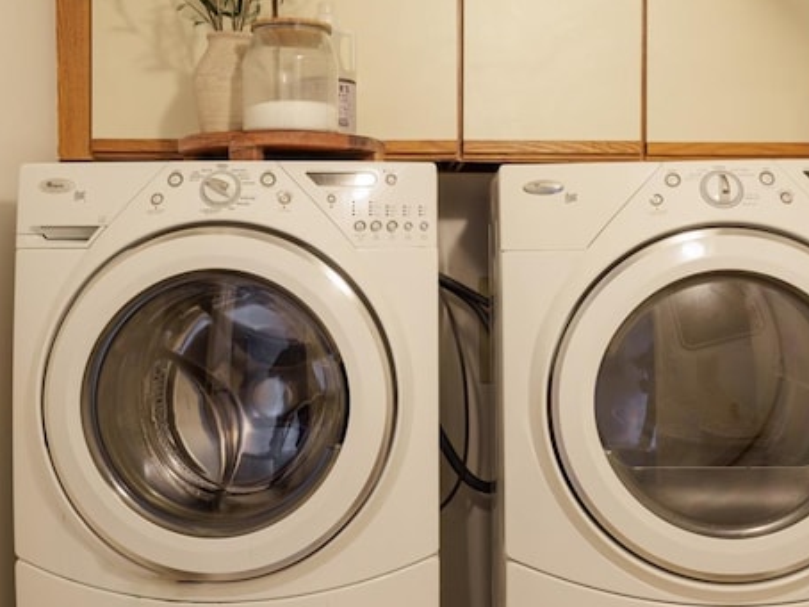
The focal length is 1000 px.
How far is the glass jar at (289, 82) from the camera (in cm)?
183.2
